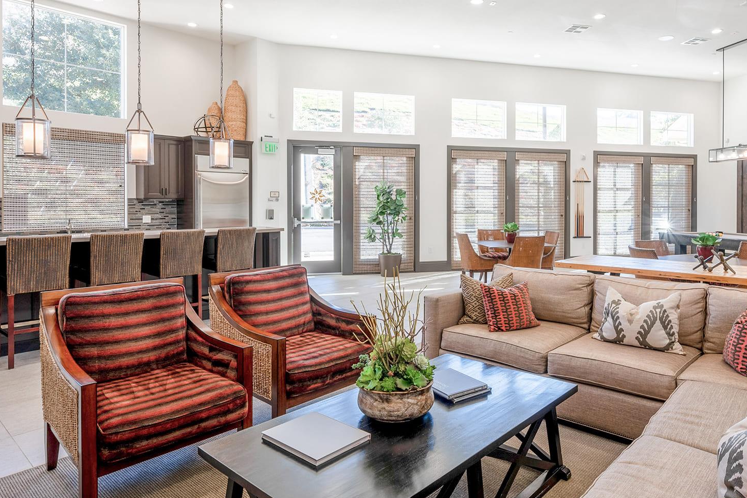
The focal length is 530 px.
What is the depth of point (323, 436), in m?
1.90
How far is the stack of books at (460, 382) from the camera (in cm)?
237.7
